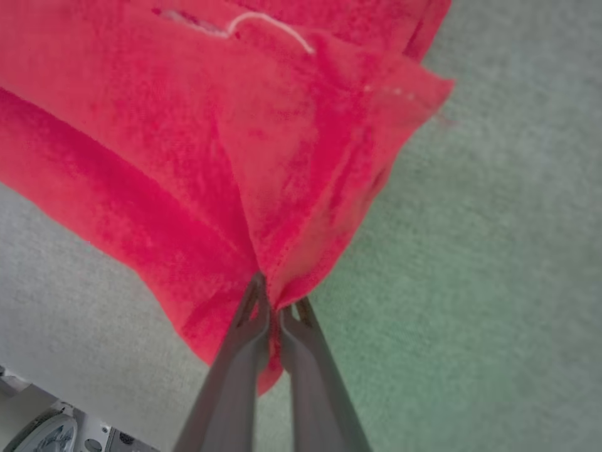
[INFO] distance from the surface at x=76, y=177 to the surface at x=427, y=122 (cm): 13.4
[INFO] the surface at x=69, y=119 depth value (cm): 11.8
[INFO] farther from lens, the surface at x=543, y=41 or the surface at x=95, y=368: surface at x=95, y=368
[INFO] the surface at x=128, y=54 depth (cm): 11.0
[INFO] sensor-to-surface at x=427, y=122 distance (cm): 11.0
